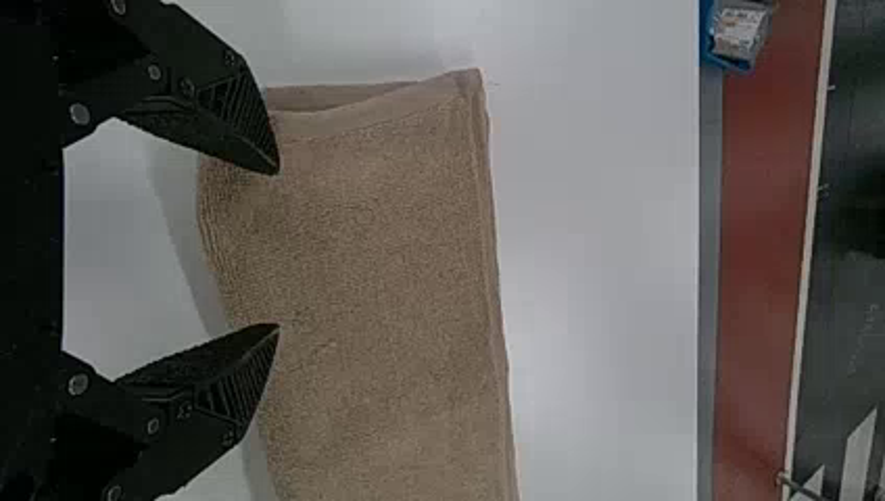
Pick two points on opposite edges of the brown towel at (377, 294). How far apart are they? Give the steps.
Actual span ≈ 16.5 cm
Edges: (226, 306), (497, 285)
Span in the image = √((497 − 226)² + (306 − 285)²) = 272 px
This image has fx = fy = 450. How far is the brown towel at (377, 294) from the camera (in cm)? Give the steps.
Depth = focal length × actual span / span in the image = 450 × 16.5 / 272 = 27.3 cm
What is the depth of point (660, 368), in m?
0.437
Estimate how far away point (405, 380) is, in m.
0.282
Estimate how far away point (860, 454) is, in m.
3.538
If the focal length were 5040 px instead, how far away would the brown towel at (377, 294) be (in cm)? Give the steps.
Depth = focal length × actual span / span in the image = 5040 × 16.5 / 272 = 305.7 cm
